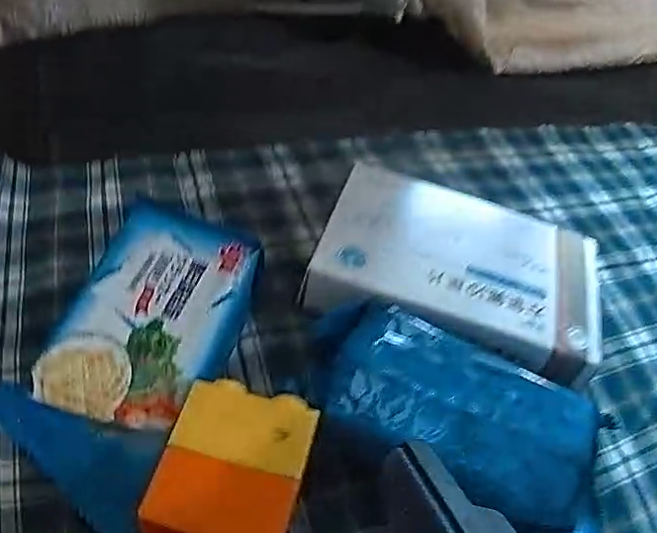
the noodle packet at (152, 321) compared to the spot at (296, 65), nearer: noodle packet at (152, 321)
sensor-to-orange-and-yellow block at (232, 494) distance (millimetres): 126
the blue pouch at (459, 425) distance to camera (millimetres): 159
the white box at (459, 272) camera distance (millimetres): 202
